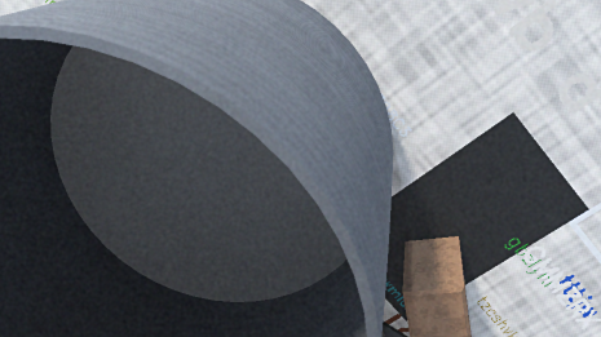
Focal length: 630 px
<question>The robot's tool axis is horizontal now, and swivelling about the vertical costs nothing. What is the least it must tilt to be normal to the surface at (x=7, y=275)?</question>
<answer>about 1°</answer>
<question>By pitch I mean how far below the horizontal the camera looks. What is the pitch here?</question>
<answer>about 64°</answer>
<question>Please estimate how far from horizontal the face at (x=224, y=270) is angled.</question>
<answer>about 0°</answer>
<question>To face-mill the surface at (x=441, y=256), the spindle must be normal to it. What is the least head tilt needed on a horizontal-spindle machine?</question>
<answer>about 0°</answer>
